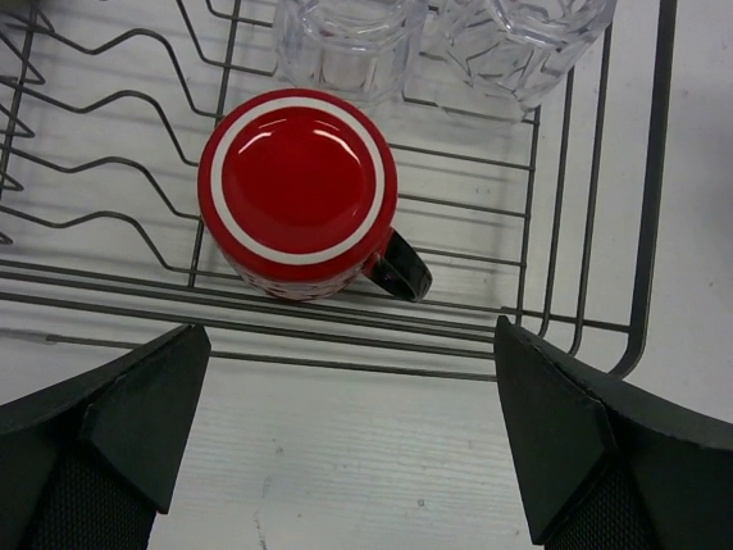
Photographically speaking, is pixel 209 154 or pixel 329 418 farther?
pixel 329 418

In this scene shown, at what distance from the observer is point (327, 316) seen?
1.003 feet

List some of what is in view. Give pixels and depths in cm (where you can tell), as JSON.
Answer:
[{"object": "dish rack", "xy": [654, 159], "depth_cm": 21.7}, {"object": "clear faceted glass", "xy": [524, 18]}, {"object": "red mug", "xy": [297, 192], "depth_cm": 20.0}, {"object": "clear fluted glass", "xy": [346, 18]}, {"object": "black handle", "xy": [399, 264], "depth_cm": 22.8}]

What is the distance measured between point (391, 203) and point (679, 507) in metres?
0.160

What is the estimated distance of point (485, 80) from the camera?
0.852 feet

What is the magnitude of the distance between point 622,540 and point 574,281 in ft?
0.888

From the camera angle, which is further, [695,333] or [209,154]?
[695,333]

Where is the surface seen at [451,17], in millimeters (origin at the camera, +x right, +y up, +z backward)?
(44, 133, -257)

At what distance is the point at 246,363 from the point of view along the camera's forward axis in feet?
0.980

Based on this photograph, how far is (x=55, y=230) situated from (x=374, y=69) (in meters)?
0.209

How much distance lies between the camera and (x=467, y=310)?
0.315 m

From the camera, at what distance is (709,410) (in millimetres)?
327

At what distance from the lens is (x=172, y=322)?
0.296 m

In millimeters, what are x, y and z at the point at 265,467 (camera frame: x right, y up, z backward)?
(-59, -114, -294)

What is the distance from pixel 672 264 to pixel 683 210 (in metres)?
0.039

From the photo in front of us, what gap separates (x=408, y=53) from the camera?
23.7cm

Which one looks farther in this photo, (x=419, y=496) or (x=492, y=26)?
(x=419, y=496)

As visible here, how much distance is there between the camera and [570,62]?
238mm
